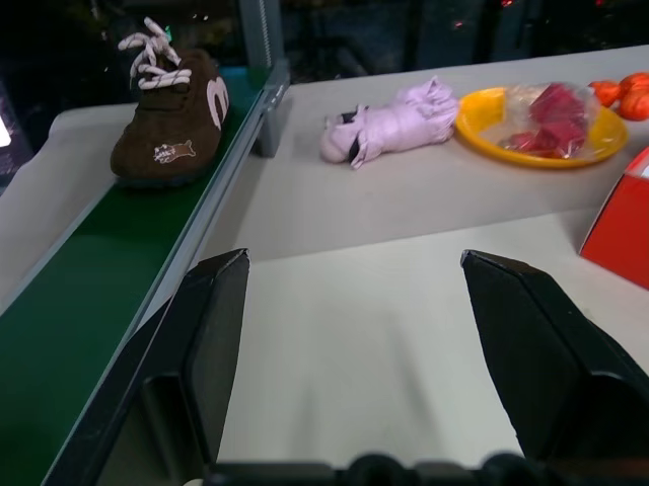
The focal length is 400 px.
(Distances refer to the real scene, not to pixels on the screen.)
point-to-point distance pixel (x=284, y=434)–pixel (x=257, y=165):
29.5 cm
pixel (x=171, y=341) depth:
6.3 cm
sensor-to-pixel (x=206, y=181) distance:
30.6 cm
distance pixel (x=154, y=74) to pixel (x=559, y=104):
40.6 cm
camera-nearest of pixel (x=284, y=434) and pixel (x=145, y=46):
Pixel (x=284, y=434)
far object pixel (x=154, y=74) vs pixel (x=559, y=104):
Pixel (x=559, y=104)
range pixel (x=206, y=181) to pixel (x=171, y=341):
25.9 cm
